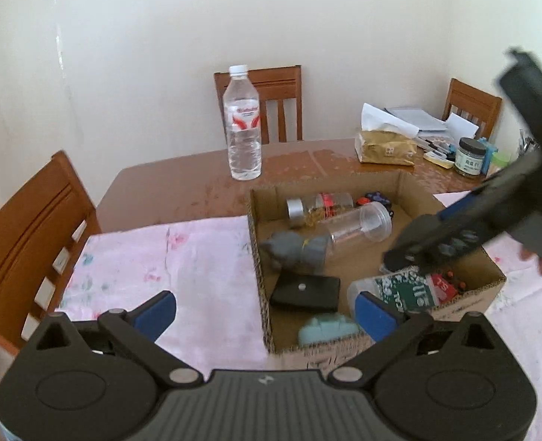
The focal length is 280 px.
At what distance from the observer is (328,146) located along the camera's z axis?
66.2cm

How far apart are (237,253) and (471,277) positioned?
0.999 ft

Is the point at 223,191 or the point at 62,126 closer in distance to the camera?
the point at 223,191

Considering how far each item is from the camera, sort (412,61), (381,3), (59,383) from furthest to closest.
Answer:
(412,61) > (381,3) > (59,383)

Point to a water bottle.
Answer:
[243, 127]

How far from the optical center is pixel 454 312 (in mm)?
204

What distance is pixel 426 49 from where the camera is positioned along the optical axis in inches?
44.51

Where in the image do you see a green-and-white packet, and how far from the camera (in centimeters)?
[403, 295], 23.0 centimeters

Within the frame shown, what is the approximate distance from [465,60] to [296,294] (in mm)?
1605

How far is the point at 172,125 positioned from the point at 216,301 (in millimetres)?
1110

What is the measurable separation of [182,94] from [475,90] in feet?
4.779

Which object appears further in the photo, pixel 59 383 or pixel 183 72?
pixel 183 72

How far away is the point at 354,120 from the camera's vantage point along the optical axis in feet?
4.397

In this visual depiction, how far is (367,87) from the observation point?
1242 millimetres

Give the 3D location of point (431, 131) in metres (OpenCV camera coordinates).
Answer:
(0.733, -0.409, 1.074)

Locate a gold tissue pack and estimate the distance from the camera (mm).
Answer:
[384, 146], 546 mm

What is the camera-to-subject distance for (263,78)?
3.650 feet

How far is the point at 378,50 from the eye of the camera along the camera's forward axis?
1130 millimetres

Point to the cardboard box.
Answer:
(258, 246)

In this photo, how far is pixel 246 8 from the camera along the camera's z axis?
94.3cm

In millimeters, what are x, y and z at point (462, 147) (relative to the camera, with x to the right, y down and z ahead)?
(437, -168, 510)
